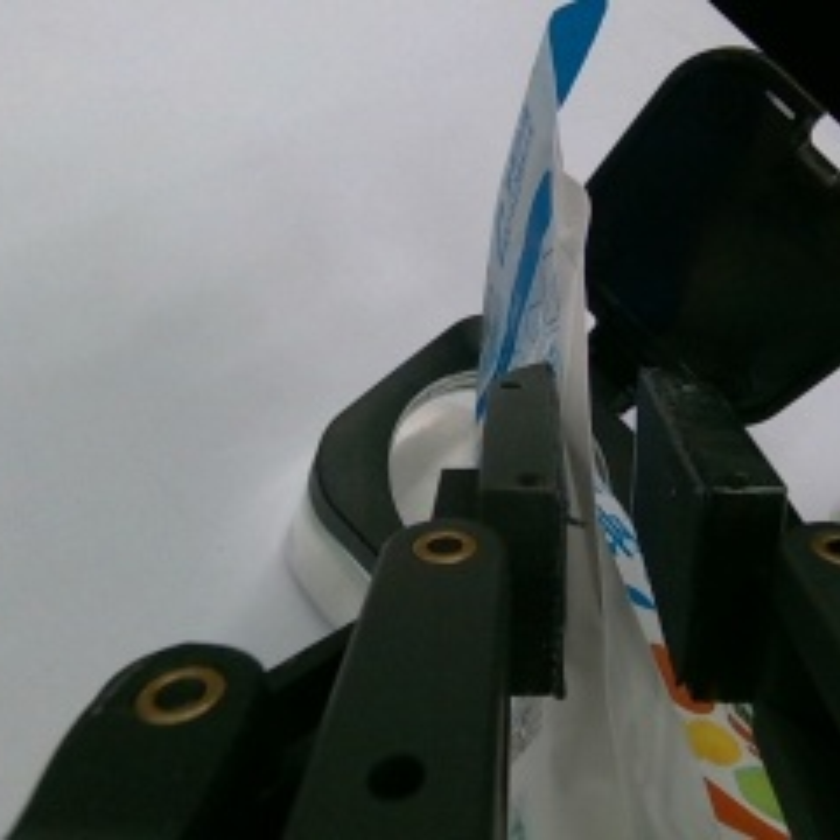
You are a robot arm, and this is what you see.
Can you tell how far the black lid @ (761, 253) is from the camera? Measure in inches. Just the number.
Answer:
6.7
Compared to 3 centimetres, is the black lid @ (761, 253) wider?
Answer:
yes
